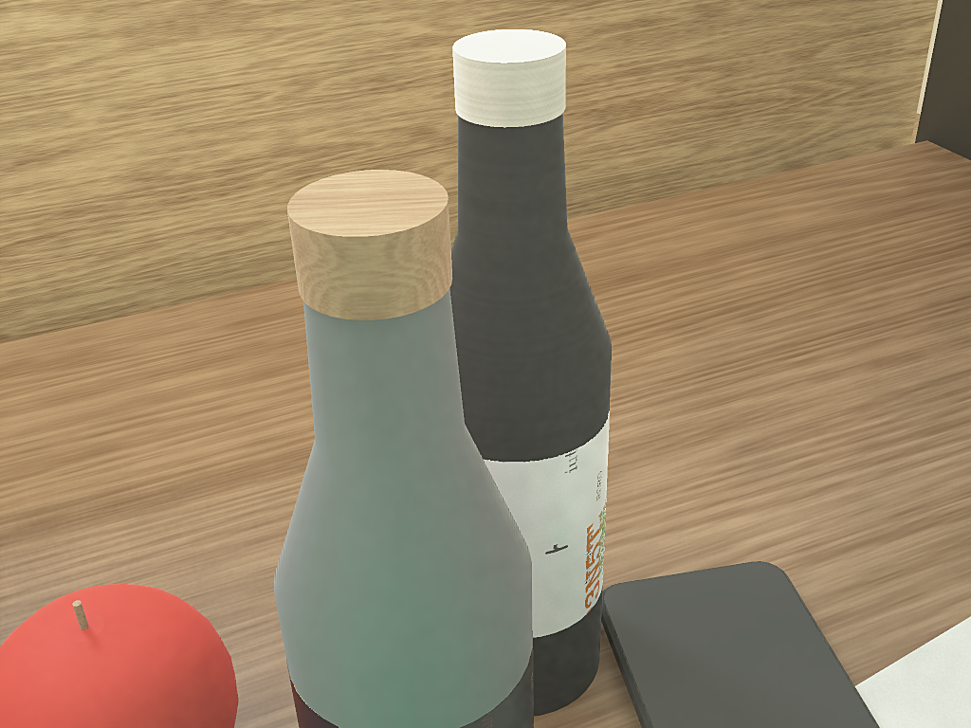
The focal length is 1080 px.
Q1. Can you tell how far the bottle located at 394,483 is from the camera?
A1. 0.219 m

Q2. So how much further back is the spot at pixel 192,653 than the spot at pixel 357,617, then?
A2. 0.109 m

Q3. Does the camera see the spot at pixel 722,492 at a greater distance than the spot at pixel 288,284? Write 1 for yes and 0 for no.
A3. 0

